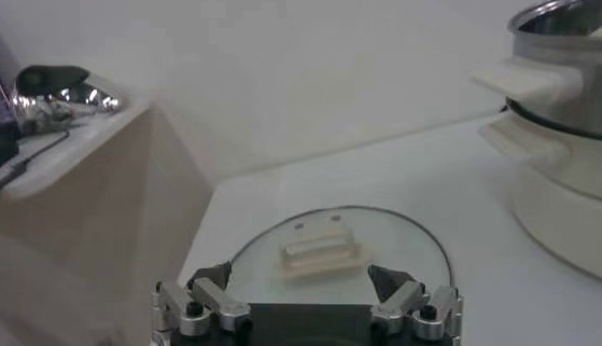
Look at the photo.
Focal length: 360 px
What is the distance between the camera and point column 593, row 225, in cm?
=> approx. 30.9 centimetres
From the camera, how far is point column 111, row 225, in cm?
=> approx. 82.1 centimetres
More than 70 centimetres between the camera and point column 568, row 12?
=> no
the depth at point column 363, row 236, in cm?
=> approx. 46.9 centimetres
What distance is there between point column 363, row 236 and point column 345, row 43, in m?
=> approx. 0.351 metres
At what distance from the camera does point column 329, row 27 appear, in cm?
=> approx. 62.1 centimetres
